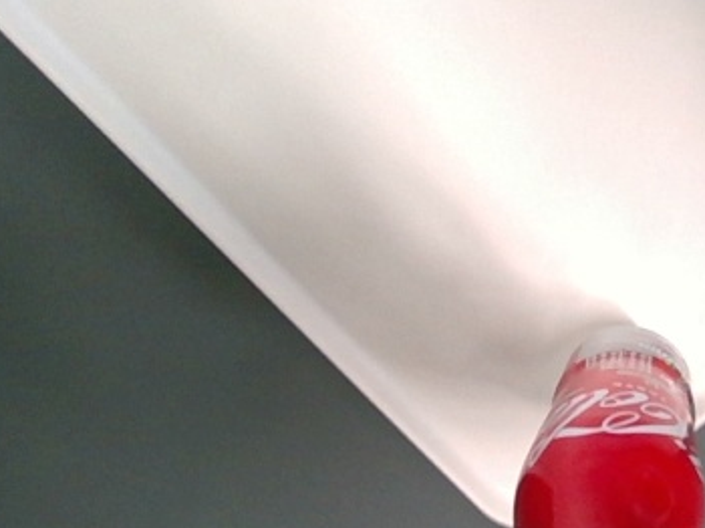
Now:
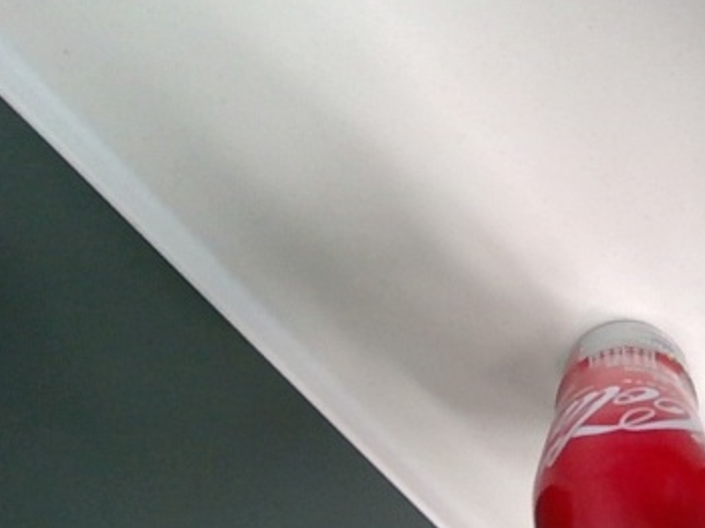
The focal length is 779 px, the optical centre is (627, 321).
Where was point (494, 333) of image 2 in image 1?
[484, 274]
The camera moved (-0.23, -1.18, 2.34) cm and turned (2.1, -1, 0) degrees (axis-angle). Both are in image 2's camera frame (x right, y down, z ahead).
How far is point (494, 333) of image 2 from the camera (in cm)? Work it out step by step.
In image 1: (484, 274)
Lens distortion: small
With the camera's turn undone = (484, 274) rotated by (-2.1, 1, 0) degrees = (498, 303)
Shift in y = 303 − 333 = -30 px
Pixels from centre = 303 − 321 = -18 px
Depth = (focal length × move down − pixels from centre × move ahead) / shift = (779 × (-1.18) − (-18) × 2.34) / (-30) = (-919.22 − (-42.12)) / (-30) = -877.1 / (-30) = 29.2 cm
